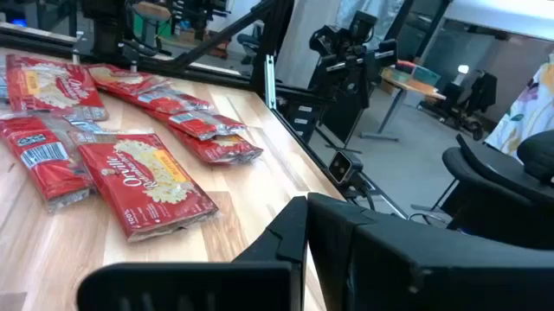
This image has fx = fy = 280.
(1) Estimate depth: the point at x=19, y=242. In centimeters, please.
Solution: ~24.8 centimeters
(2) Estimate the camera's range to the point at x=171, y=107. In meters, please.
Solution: ~0.504 meters
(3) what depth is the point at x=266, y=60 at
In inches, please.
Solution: ~33.4 inches
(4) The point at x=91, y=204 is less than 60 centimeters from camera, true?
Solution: yes
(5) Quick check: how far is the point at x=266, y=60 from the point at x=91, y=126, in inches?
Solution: ~22.4 inches
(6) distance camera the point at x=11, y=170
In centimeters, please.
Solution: ~32.1 centimeters
